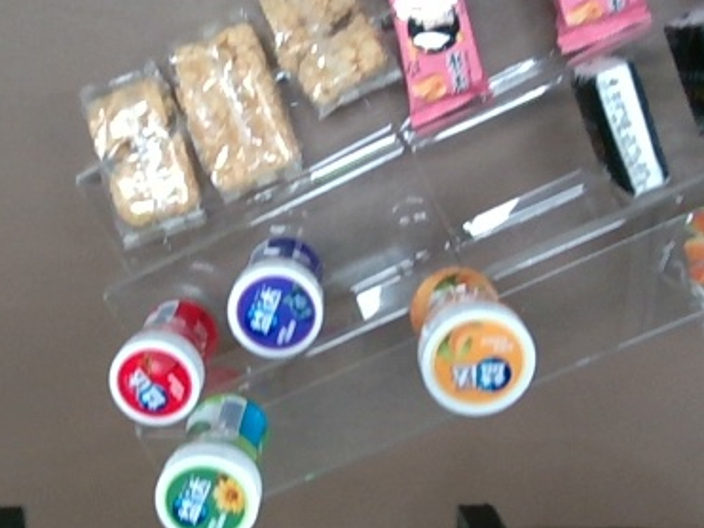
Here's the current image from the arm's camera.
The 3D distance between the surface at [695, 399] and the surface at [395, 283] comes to 26.5 cm.
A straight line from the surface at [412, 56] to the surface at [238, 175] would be 14.5 cm long.
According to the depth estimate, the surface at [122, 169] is 51.6 cm from the camera.
